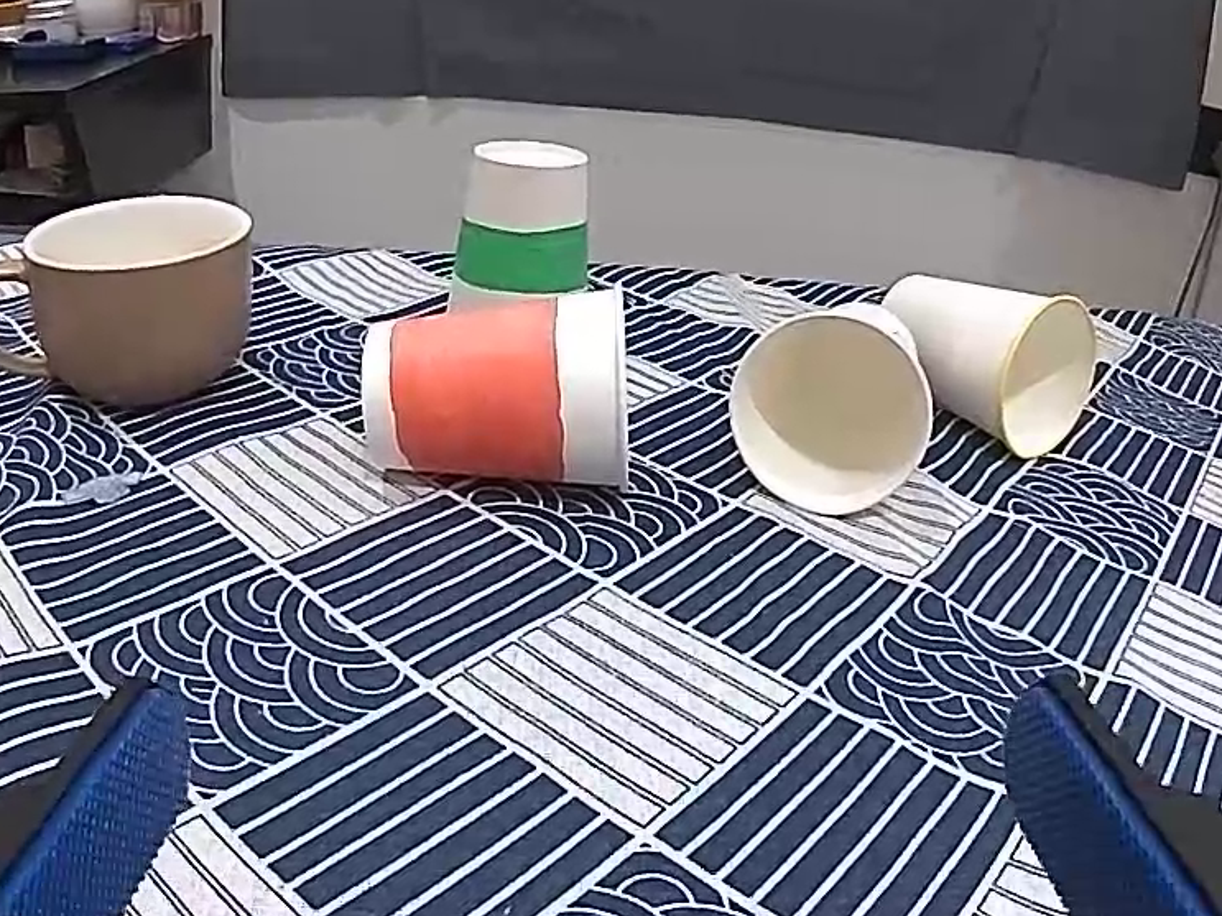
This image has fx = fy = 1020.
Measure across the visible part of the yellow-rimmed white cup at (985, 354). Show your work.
Actual size ≈ 6.1 cm
Edge pixels: (976, 427), (995, 288)
Apparent size = √((995 - 976)² + (427 - 288)²) = 140 px
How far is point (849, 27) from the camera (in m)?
1.025
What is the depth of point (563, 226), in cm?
45.6
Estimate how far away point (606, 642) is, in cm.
29.5
